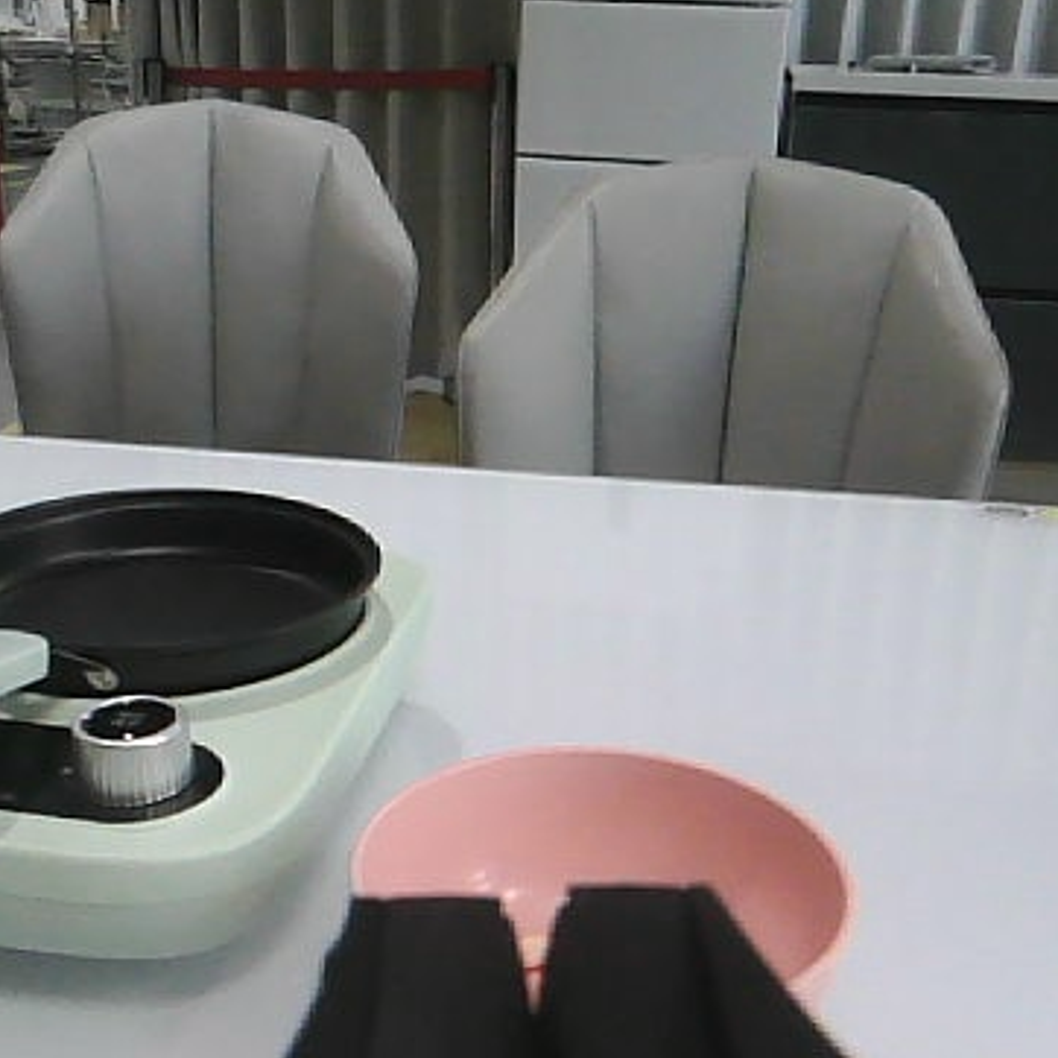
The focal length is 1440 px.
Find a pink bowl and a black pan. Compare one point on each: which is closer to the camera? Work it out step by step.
Pink bowl: pixel (518, 828), depth ≈ 42.8 cm
Black pan: pixel (153, 588), depth ≈ 56.2 cm
Comparison: 42.8 < 56.2
Closer: pink bowl
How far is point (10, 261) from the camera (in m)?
1.658
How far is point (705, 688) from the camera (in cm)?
63.0
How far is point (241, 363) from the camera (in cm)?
181.0
